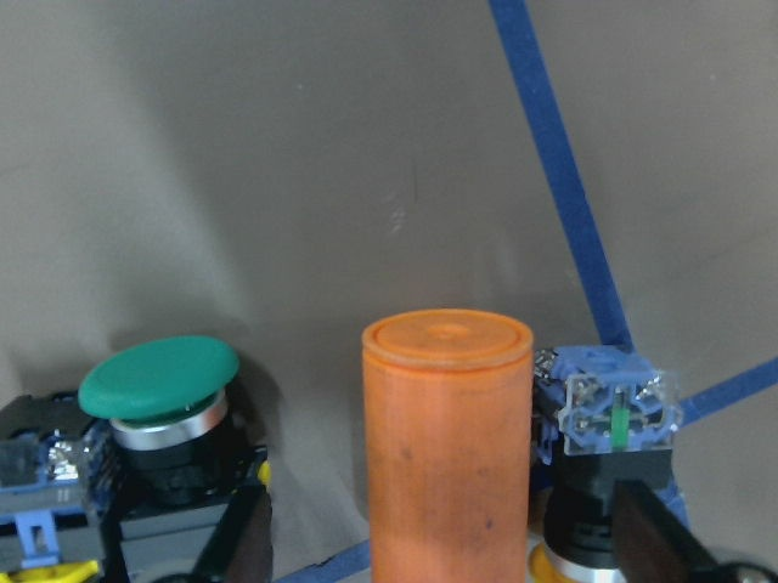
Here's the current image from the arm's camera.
To guard the green-capped button seen at (158, 377) against a sideways collision with the plain orange cylinder seen at (446, 371), on which side of the green-capped button seen at (158, 377) should a bumper go, left or right?
Answer:
right
Supposing the image were spun a quarter turn four times, would the plain orange cylinder seen at (446, 371) lie to the left or right of the green-capped button seen at (158, 377)?
Answer:
right
